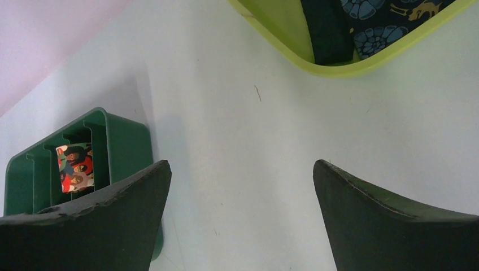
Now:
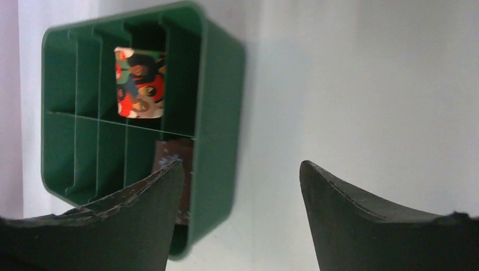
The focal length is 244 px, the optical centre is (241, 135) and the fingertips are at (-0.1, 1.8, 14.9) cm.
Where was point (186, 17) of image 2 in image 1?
[99, 117]
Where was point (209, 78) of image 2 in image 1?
[115, 145]
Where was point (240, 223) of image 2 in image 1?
[172, 255]
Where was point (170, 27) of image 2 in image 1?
[91, 127]
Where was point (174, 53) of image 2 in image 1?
[97, 142]
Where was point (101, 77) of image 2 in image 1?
[51, 177]
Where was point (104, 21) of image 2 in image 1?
[50, 136]
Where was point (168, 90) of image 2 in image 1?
[95, 165]
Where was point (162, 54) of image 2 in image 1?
[89, 143]
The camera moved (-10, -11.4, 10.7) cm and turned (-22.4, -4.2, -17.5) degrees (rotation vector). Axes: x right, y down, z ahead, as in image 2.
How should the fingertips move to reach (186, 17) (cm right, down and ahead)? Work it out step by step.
In image 1: (99, 117)
Lens distortion: small
Corrected for the turn = (99, 117) rotated by (22.4, 4.2, 17.5) degrees = (131, -29)
Disparity in x = 131 − 186 = -55 px
Pixels from centre = 131 − 241 = -110 px
Depth = (focal length × move right − pixels from centre × move ahead) / disparity = (244 × (-10) − (-110) × 10.7) / (-55) = (-2440 − (-1177)) / (-55) = -1263 / (-55) = 23.0 cm
Right of the camera = (x − centre x) × depth / focal length = (186 − 241) × 23.0 / 244 = -5.2 cm
Down from the camera = (y − centre y) × depth / focal length = (17 − 135) × 23.0 / 244 = -11.1 cm
From the fingertips = (right, down, depth) − fingertips = (-5.2, -11.1, 23.0) − (-0.1, 1.8, 14.9) = (-5.1, -12.9, 8.1) cm
Would the fingertips close on that exact spot? no
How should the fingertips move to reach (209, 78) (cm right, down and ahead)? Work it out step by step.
In image 1: (115, 145)
Lens distortion: small
Corrected for the turn = (115, 145) rotated by (22.4, 4.2, 17.5) degrees = (144, 9)
Disparity in y = 9 − 78 = -69 px
Pixels from centre = 9 − 135 = -126 px
Depth = (focal length × move down − pixels from centre × move ahead) / disparity = (244 × (-11.4) − (-126) × 10.7) / (-69) = (-2781.6 − (-1348.2)) / (-69) = -1433.4 / (-69) = 20.8 cm
Right of the camera = (x − centre x) × depth / focal length = (209 − 241) × 20.8 / 244 = -2.7 cm
Down from the camera = (y − centre y) × depth / focal length = (78 − 135) × 20.8 / 244 = -4.9 cm
From the fingertips = (right, down, depth) − fingertips = (-2.7, -4.9, 20.8) − (-0.1, 1.8, 14.9) = (-2.6, -6.7, 5.9) cm
Would the fingertips close on that exact spot? no
